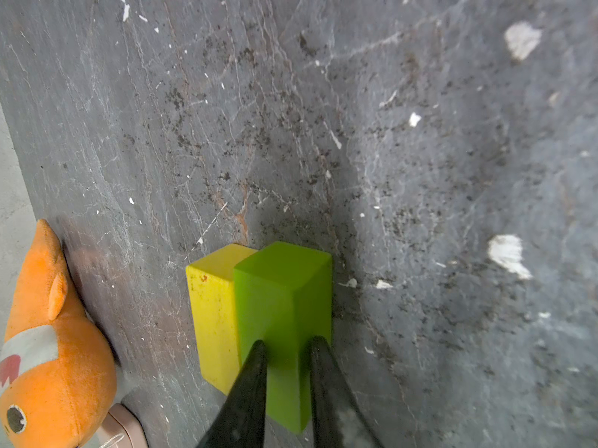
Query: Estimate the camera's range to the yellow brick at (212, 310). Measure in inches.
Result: Approximately 4.2 inches.
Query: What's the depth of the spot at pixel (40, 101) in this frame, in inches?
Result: Estimated at 8.7 inches.
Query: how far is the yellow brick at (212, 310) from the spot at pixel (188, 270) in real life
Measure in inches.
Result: Roughly 0.8 inches.
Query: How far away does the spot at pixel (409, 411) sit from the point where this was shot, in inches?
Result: Its depth is about 4.1 inches.
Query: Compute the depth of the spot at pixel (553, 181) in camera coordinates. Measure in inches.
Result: Around 2.5 inches.
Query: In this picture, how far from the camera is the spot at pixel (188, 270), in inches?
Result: Looks like 4.4 inches.
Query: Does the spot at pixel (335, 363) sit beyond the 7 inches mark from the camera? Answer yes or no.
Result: No
